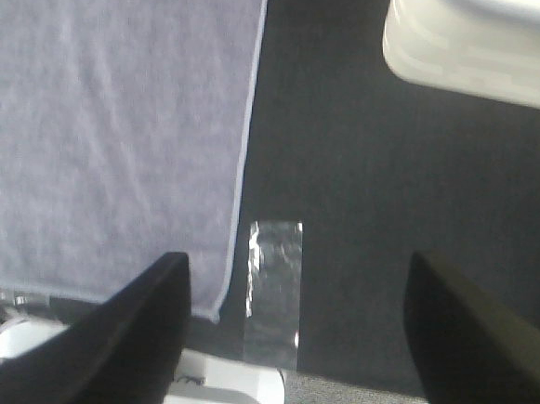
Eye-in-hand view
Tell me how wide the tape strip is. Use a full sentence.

In reality, the tape strip is 4.4 centimetres wide.

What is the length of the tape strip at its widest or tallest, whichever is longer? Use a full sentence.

Measured along its longest side, the tape strip is about 11.6 centimetres.

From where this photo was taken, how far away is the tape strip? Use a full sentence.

The camera sees the tape strip at a depth of 38.8 centimetres.

